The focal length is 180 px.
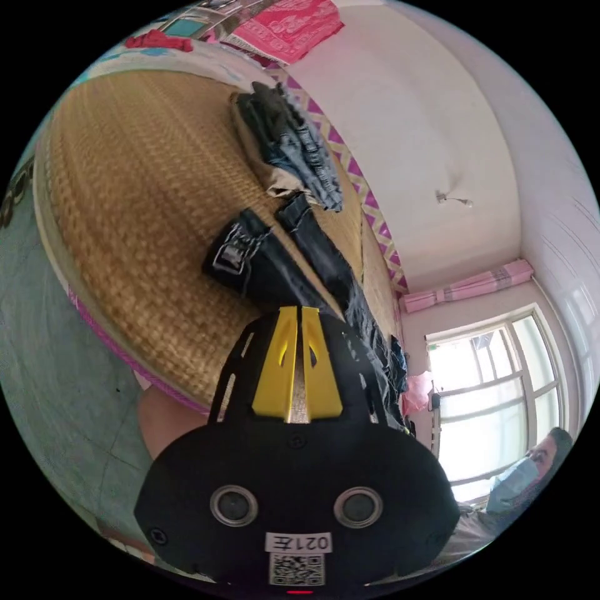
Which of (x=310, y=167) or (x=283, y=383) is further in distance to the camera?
(x=310, y=167)

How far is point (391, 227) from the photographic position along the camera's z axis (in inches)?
80.51

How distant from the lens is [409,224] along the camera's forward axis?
194.7 cm

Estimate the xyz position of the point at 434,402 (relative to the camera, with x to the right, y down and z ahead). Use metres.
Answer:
(1.499, 1.094, 1.473)

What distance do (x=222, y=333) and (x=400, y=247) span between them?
265.1cm

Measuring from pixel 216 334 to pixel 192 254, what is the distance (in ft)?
0.325

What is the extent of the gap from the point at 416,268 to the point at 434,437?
7.588 ft

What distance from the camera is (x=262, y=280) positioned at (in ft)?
0.788

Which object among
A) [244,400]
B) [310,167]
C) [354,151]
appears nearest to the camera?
[244,400]

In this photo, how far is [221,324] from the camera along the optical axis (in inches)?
7.76

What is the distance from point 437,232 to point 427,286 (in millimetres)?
941

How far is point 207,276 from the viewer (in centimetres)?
19.4

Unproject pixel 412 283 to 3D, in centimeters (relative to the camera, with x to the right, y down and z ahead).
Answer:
(179.7, -36.5, 252.0)

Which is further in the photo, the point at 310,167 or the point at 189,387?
the point at 310,167

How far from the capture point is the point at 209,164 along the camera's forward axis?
21.9 cm

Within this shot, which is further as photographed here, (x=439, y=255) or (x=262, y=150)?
(x=439, y=255)

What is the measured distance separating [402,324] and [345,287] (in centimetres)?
237.7

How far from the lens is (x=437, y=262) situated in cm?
215.7

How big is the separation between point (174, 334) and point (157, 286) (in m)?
0.052

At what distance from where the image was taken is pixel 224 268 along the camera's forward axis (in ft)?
0.642

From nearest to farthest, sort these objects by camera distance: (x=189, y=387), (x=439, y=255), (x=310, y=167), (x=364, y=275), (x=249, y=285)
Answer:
(x=189, y=387), (x=249, y=285), (x=310, y=167), (x=364, y=275), (x=439, y=255)

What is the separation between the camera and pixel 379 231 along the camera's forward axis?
2127mm

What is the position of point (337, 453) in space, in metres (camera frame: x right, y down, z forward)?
(0.011, 0.045, 0.042)
